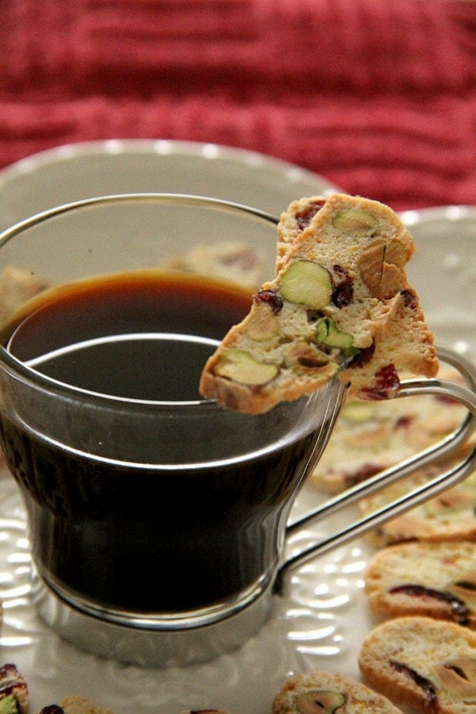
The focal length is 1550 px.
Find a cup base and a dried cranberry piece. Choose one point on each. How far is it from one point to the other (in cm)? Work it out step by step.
Cup base: pixel (151, 635), depth ~ 29.6 cm
Dried cranberry piece: pixel (437, 595), depth ~ 30.8 cm
Offset in the image plane ~ 5.7 cm
Depth offset = 30.8 - 29.6 = 1.2 cm
Straight-line distance = sqrt(offset in the image plane**2 + depth offset**2) = sqrt(5.7**2 + 1.2**2) = 5.8 cm
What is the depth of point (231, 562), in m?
0.292
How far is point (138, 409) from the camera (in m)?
0.258
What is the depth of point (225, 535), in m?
0.284
